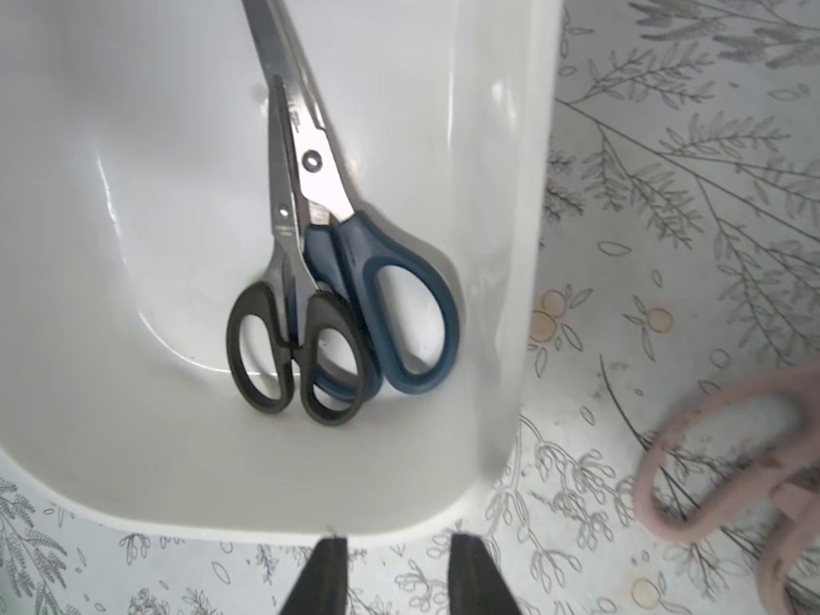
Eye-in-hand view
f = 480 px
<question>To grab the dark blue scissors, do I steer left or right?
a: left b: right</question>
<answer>a</answer>
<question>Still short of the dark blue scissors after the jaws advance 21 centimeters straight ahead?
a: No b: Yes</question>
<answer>a</answer>
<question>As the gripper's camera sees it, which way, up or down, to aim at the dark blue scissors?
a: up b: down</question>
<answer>a</answer>
